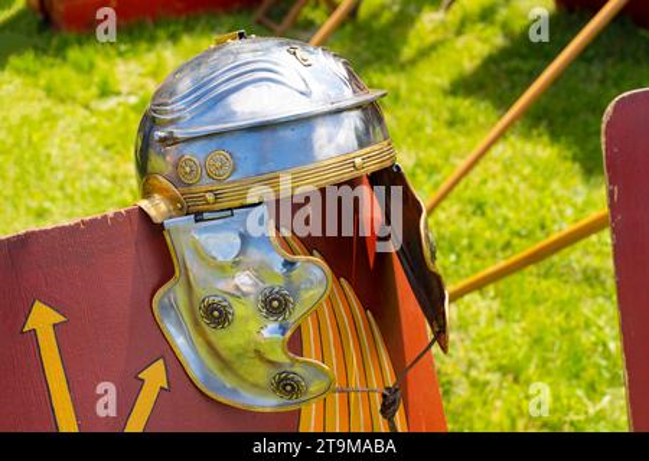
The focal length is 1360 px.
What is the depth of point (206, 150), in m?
1.093
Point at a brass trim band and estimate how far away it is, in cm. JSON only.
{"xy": [294, 180], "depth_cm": 109.4}
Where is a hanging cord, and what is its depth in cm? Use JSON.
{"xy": [393, 391], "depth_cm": 125.6}
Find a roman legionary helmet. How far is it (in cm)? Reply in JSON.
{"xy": [222, 196], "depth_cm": 109.1}
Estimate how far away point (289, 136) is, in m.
1.096
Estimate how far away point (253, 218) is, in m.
1.099
